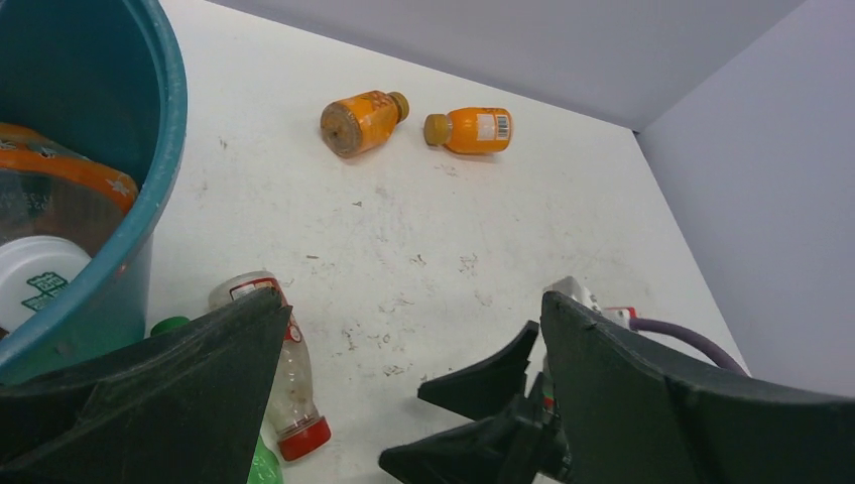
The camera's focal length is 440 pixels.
Operator: With the camera's rightward direction counted as positive, is the sideways correction the gripper needs to line up with the green bottle near (265, 463) negative or positive?
Robot: negative
Operator: Should a planner that only sees the right half of the picture be able to grasp the green bottle near (265, 463)?
Robot: no
Operator: With +z pointing forward from the camera, does the green bottle near (265, 463) have the greater z coordinate compared with the white cap near (42, 261)?
Robot: yes
Operator: Does hugging the right side of the frame give more or less clearance from the white cap near (42, 261) than hugging the left side?
Robot: more
Operator: Discarding the one that sits lower in the picture, which of the green bottle near (265, 463) or the white cap near (42, 261) is kept?
Robot: the white cap
